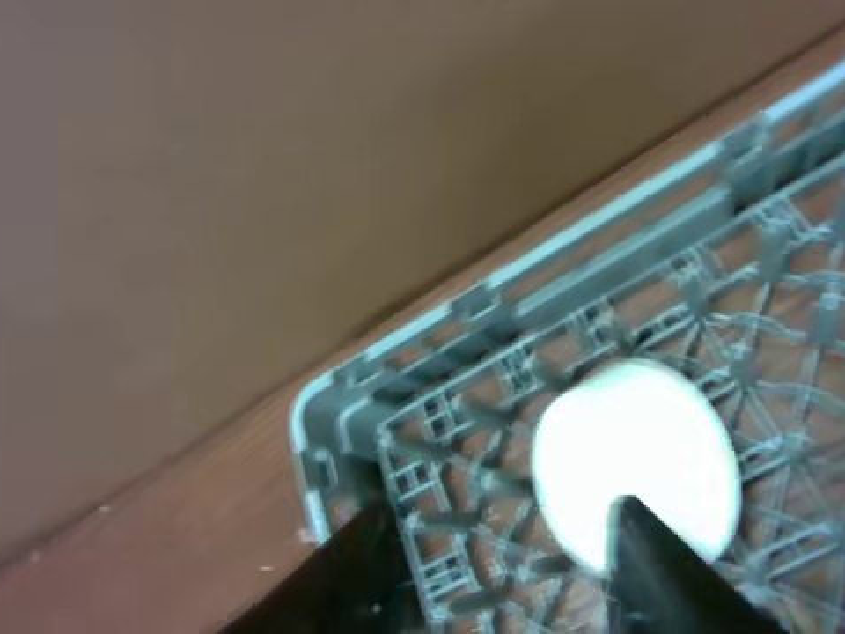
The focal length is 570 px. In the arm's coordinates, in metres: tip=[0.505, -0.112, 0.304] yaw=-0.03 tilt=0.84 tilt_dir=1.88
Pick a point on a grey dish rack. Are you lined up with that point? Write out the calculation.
Grey dish rack: pixel (831, 265)
Where the gripper would land if lowered vertically: (672, 526)
Offset right in the picture ≈ 0.115 m
Offset up in the picture ≈ 0.162 m
Picture right, in the arm's axes = (cos(yaw), sin(yaw)) = (cos(-0.03), sin(-0.03)) = (1.000, -0.030)
Picture up, in the arm's axes = (-sin(yaw), cos(yaw)) = (0.030, 1.000)
Move = offset right × picture right + offset up × picture up = 0.115 × (1.000, -0.030) + 0.162 × (0.030, 1.000) = (0.120, 0.159) m
New position = tip + move = (0.505, -0.112) + (0.120, 0.159) = (0.625, 0.047) m
Length of the move = √(0.120² + 0.159²) = 0.199 m
Lined up (within 0.02 m)? 0.199 ≥ 0.02, so no
